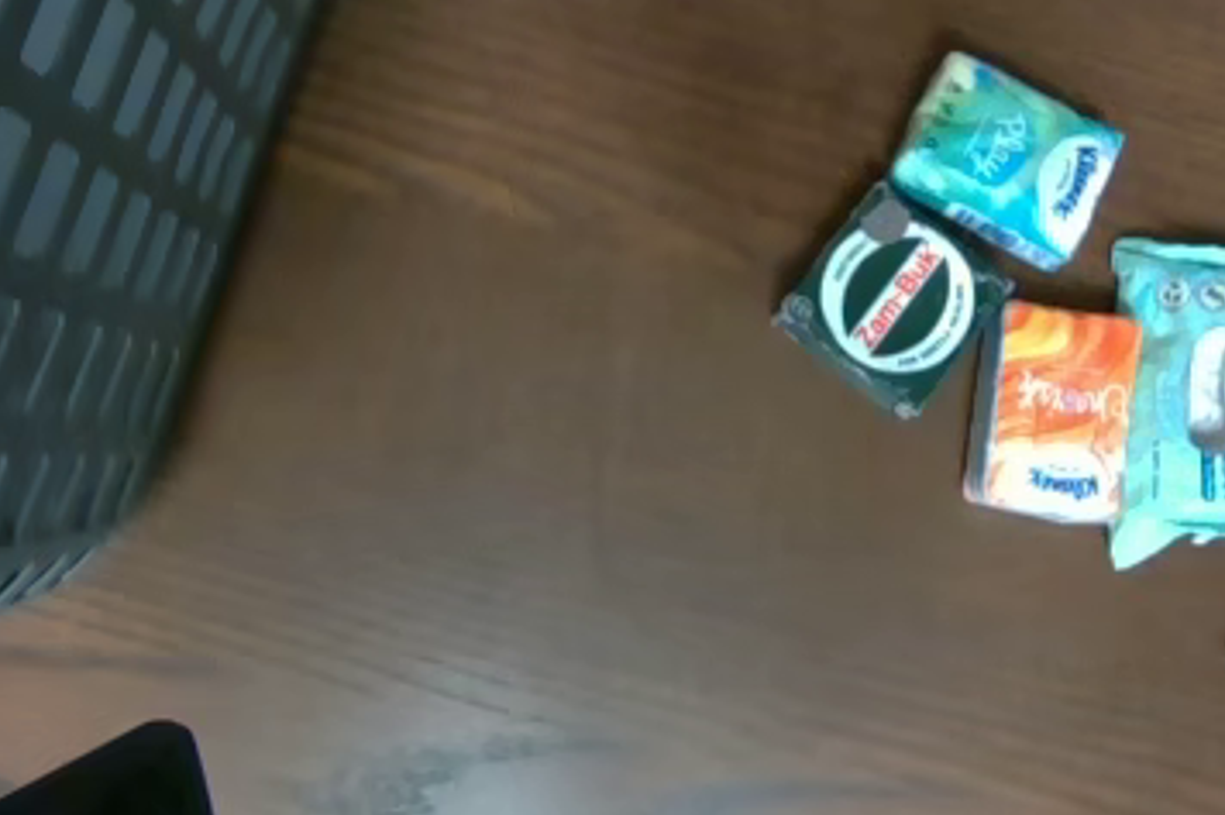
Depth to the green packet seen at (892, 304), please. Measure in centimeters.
40.2

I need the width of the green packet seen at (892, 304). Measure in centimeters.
5.9

